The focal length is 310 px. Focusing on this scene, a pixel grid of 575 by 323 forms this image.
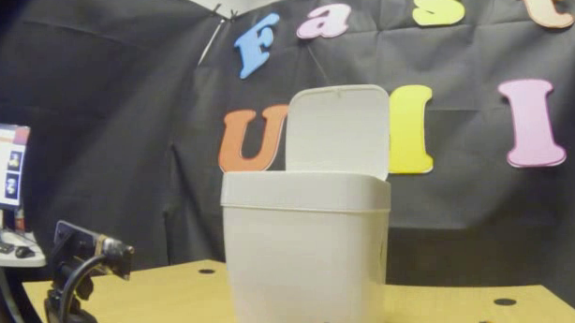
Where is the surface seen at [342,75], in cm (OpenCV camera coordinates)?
(17.2, -34.8, 101.8)

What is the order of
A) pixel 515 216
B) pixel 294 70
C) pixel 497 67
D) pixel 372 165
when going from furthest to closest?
pixel 294 70 → pixel 497 67 → pixel 515 216 → pixel 372 165

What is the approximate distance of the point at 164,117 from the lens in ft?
4.447

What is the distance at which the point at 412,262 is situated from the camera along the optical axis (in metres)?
0.735

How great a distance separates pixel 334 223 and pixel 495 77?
2.541ft

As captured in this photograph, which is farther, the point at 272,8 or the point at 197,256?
the point at 272,8

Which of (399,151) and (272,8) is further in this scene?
(272,8)

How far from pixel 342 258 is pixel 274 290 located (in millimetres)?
97

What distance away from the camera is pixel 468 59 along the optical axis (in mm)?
776

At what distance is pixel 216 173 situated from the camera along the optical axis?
1.222 meters

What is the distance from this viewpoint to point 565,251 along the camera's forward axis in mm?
485

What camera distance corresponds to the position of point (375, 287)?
1.160ft

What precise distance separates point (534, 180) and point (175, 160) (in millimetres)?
1414

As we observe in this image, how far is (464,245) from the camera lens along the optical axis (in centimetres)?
66.2

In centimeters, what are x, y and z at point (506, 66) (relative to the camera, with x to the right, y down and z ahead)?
(62.0, -36.8, 69.3)

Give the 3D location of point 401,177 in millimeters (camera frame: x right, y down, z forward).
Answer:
(325, 50, 812)

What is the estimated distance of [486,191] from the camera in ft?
2.149

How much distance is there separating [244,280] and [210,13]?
1688mm

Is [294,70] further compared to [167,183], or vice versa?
[167,183]

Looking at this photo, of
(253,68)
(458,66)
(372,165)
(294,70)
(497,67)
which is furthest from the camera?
(253,68)

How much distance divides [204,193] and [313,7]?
3.348 feet

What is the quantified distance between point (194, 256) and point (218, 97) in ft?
2.552

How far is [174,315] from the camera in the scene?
524 mm
